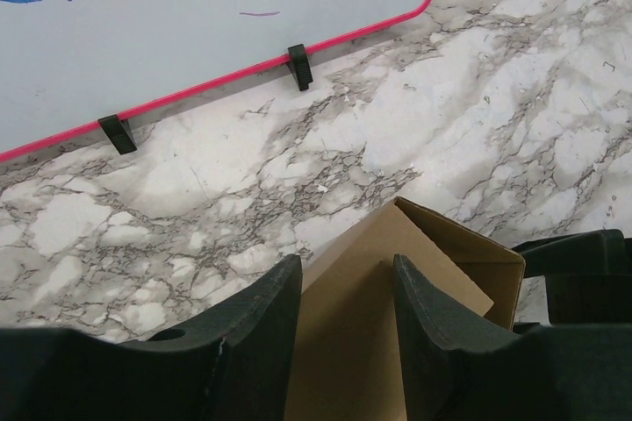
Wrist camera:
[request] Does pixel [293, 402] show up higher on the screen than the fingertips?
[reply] no
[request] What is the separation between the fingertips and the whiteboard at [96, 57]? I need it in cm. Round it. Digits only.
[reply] 24
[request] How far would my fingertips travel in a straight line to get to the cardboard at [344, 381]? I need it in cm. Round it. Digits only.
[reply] 4
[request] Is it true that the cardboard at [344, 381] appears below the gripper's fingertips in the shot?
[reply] yes
